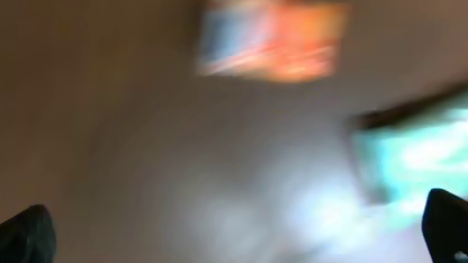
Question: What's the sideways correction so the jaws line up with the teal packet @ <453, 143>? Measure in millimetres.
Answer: right by 175 millimetres

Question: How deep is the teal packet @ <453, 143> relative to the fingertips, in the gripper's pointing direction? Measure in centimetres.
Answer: 17.3 centimetres

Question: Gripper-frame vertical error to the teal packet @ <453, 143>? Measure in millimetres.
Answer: down by 82 millimetres

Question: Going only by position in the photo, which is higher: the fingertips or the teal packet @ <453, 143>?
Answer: the teal packet @ <453, 143>

